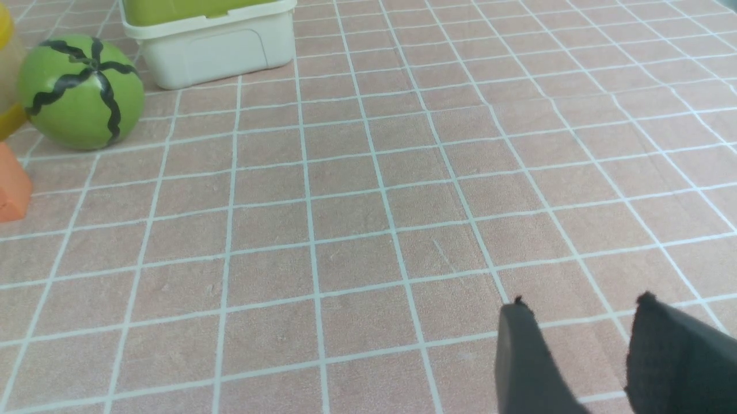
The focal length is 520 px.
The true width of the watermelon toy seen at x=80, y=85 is 75 millimetres.
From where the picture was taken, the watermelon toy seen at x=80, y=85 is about 343 millimetres away.
